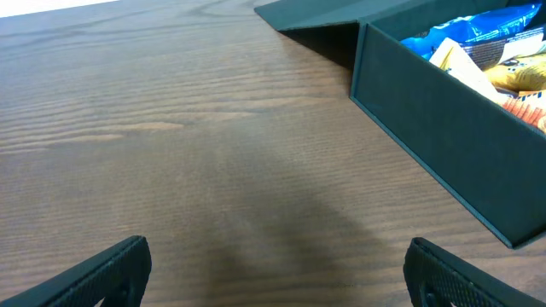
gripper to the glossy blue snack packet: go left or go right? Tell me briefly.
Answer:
Right, as far as I can tell.
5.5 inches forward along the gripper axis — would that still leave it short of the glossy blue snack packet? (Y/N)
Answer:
Y
